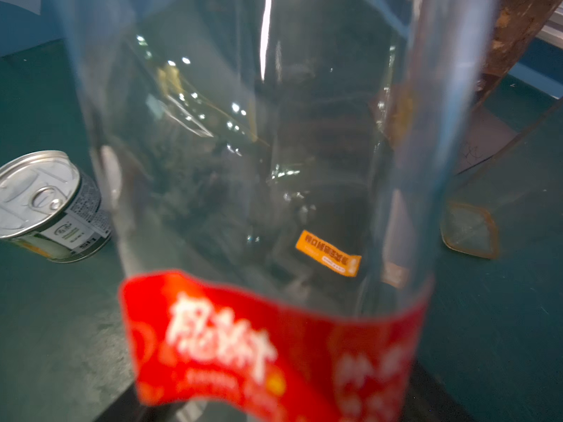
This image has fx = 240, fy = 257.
(1) Quick one: depth of the point at (467,396)? (Unit: cm) No need to be exact.
Solution: 20 cm.
(2) Tell me how far into the scene the point at (55,153) sits, measured from the camera. (Unit: cm) No need to be exact.
Solution: 21 cm.
(3) Which is farther from the spot the photo was taken from, the point at (522,279) or the point at (16,333)?
Solution: The point at (522,279).
(4) 50 cm — is the point at (34,187) closer than that to the camera? (yes/no)
Solution: Yes.
(5) Estimate how far from the lens the point at (29,286) is. (Unit: cm) No need to be exact.
Solution: 22 cm.
(6) What is the distance between the camera and the point at (455,297)? (Unit: cm) No need to be exact.
Solution: 23 cm.
(7) Between the point at (467,396) and the point at (455,297), what's the distance? (Unit: cm) No need to be exact.
Solution: 7 cm.
